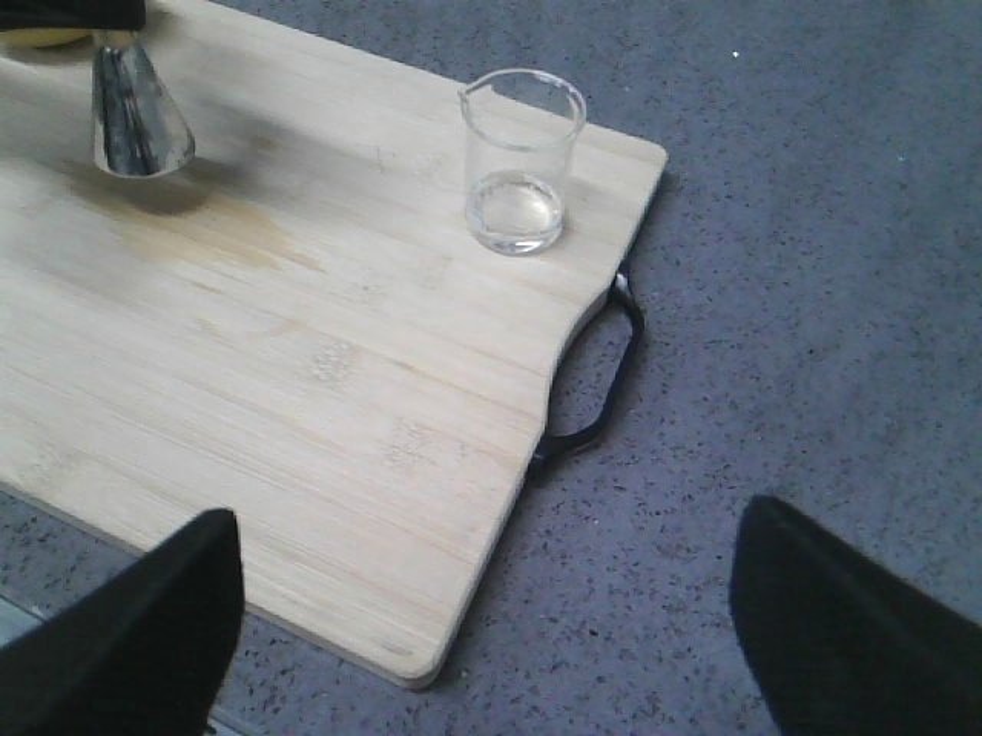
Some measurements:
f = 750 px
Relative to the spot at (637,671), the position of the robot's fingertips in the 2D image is higher.
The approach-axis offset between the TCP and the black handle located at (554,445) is 0.149 meters.
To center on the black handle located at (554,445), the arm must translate right.
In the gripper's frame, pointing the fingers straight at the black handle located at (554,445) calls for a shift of 0.023 meters right and 0.059 meters down.
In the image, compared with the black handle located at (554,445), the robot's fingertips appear lower.
